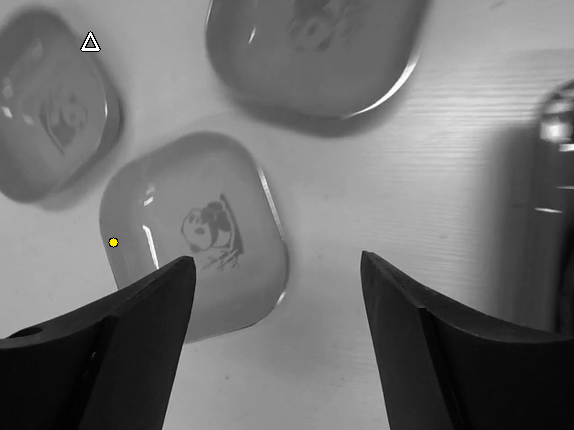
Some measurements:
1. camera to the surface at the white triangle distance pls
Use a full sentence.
The picture puts the surface at the white triangle at a depth of 31.9cm.
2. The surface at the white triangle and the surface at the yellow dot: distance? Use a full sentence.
distance from the surface at the white triangle to the surface at the yellow dot is roughly 18.3cm
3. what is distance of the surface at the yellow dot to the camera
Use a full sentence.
In camera coordinates, the surface at the yellow dot has a depth of 28.7cm.
